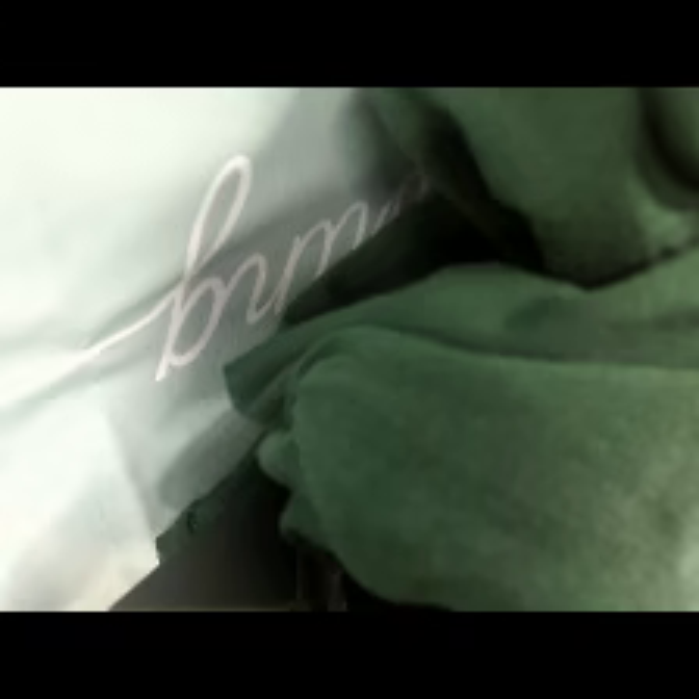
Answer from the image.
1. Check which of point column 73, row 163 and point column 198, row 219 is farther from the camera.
point column 198, row 219
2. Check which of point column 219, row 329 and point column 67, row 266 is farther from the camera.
point column 219, row 329
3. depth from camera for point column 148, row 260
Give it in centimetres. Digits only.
13.4
